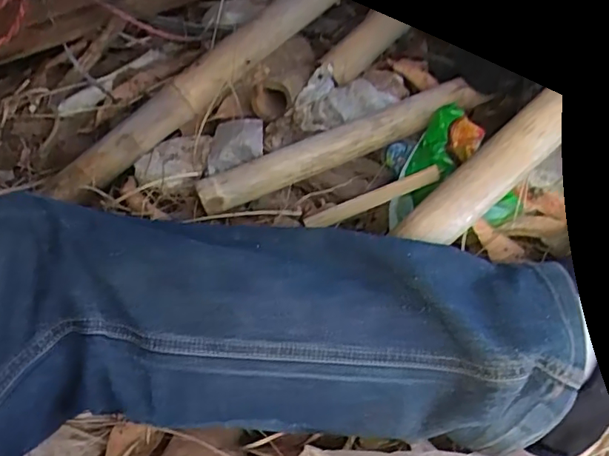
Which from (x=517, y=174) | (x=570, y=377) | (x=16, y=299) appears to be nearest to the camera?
(x=16, y=299)

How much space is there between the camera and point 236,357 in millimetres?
372

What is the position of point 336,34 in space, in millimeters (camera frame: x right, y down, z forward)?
(51, -304, 890)

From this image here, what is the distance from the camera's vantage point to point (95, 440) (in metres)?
0.433

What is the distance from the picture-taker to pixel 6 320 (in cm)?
34.0

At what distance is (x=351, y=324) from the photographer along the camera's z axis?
393 millimetres

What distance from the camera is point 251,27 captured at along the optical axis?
0.734 meters

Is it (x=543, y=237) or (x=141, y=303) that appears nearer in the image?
(x=141, y=303)

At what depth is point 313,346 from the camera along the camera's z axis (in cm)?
38.2

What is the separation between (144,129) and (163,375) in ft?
1.259

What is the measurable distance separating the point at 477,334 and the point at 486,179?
153 millimetres

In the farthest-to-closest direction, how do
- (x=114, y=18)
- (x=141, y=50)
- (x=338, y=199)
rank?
(x=141, y=50)
(x=114, y=18)
(x=338, y=199)

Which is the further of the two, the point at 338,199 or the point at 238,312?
the point at 338,199

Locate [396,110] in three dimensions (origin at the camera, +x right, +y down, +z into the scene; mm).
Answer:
(107, -136, 658)

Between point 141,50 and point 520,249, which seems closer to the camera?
point 520,249

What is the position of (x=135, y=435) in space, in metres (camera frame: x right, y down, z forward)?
(-0.127, 0.157, 0.428)

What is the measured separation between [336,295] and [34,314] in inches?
7.67

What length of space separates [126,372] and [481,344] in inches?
9.30

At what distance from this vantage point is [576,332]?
1.324 ft

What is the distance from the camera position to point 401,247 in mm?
431

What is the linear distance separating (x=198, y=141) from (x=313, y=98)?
0.491 feet

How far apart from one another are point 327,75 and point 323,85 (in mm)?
36

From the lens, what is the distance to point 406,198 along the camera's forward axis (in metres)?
0.608
